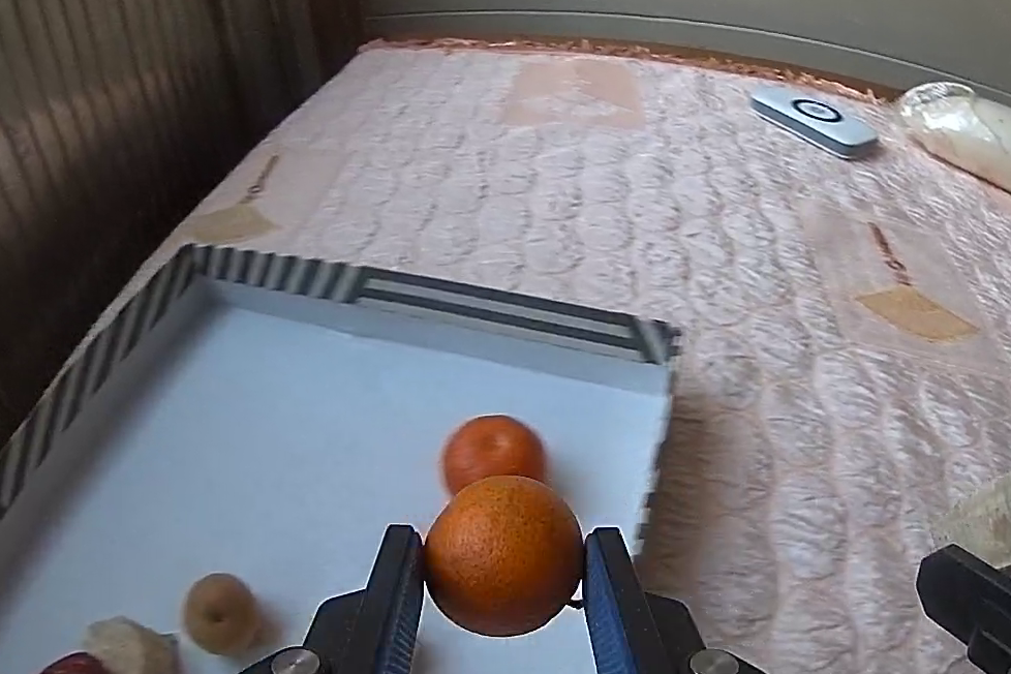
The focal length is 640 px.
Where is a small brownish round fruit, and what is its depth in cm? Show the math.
Pixel: (504, 549)
Endpoints: (503, 477), (503, 636)
Apparent size = 636 - 477 = 159 px
True size ≈ 3.0 cm
Depth = focal length * true size / apparent size = 640 * 3.0 / 159 = 12.1 cm
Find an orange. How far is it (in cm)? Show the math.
Pixel: (493, 446)
Endpoints: (442, 459), (541, 443)
Apparent size = sqrt((541 - 442)^2 + (459 - 443)^2) = 100 px
True size ≈ 3.1 cm
Depth = focal length * true size / apparent size = 640 * 3.1 / 100 = 19.8 cm
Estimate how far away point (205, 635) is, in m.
0.16
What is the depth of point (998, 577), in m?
0.10
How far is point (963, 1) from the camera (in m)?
0.52
